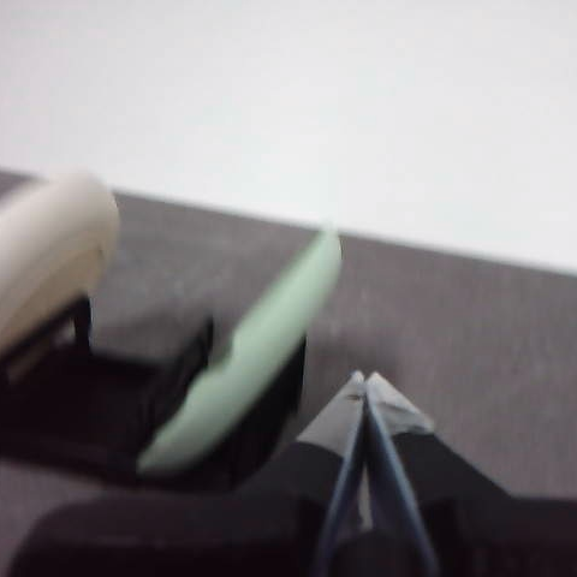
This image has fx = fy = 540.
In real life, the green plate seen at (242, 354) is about 164 millimeters long.
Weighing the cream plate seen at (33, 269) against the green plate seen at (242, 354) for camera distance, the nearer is the green plate.
